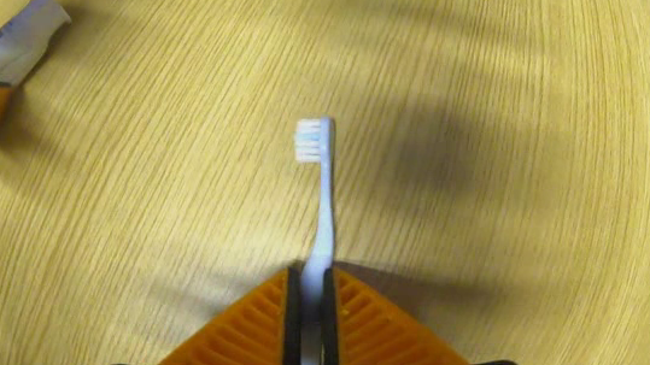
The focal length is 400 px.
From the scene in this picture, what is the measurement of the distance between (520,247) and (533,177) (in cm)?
3.9

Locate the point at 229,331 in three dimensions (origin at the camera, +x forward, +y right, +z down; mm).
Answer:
(111, -28, 52)

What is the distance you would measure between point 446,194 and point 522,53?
10.1 centimetres

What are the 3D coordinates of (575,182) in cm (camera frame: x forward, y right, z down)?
(17.7, 13.1, 0.4)

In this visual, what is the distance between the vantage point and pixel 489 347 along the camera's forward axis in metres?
0.163

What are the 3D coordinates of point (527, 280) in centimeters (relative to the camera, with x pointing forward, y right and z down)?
(16.9, 9.8, 5.5)

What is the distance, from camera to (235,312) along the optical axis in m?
0.123

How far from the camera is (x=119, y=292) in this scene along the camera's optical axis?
167mm

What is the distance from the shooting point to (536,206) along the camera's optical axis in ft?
0.575

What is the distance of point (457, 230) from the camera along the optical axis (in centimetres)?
17.4

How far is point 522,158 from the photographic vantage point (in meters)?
0.179

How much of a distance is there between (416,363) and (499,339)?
0.311ft

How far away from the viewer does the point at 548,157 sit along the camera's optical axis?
179mm

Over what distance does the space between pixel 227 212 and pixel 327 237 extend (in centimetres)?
4.6

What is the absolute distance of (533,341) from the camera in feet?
0.536

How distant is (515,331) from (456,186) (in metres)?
0.088

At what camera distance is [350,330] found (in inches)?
4.50

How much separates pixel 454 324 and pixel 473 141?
98 mm
